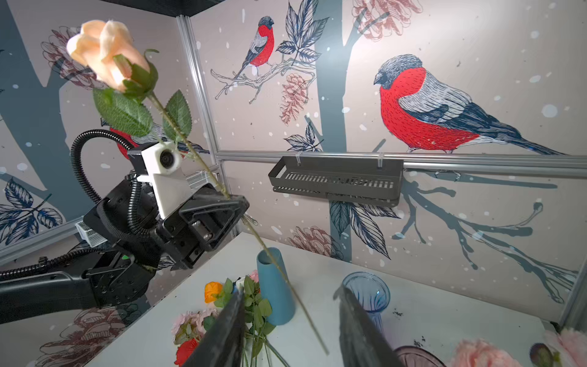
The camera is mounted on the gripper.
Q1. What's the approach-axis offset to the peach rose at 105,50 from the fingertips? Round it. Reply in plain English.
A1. Along the gripper's pointing direction, the peach rose at 105,50 lies ahead of the fingertips by 13 cm.

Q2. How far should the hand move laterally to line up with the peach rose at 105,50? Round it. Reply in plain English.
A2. The arm's lateral step to align the jaws with the peach rose at 105,50 is 15 cm left.

